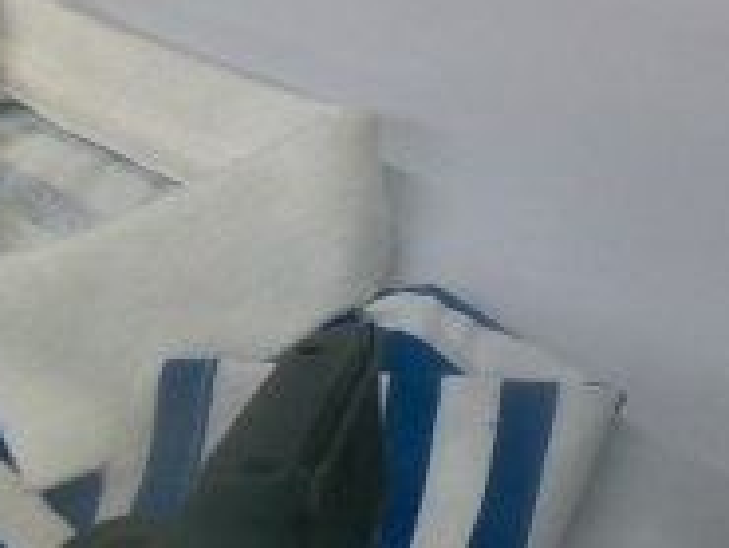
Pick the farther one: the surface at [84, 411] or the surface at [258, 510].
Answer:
The farther one is the surface at [84, 411].
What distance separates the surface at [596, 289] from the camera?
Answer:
Its depth is about 149 mm.
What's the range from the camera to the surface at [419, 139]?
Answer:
Maybe 180 mm.
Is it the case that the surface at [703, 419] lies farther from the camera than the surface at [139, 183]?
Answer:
no
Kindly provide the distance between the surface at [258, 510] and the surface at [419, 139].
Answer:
About 124 mm.
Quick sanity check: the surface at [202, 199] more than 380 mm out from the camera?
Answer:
no
